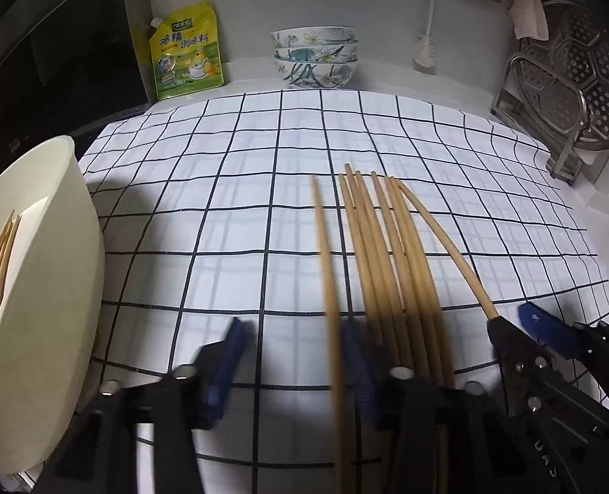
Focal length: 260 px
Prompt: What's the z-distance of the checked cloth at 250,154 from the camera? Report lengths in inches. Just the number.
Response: 8.6

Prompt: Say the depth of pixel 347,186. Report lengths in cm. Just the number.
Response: 19.2

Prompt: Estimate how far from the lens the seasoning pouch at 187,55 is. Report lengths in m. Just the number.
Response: 0.314

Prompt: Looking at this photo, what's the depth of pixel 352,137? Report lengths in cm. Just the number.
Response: 24.1

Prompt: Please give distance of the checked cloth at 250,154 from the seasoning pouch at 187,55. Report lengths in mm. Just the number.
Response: 301

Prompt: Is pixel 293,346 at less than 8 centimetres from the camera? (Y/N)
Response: N

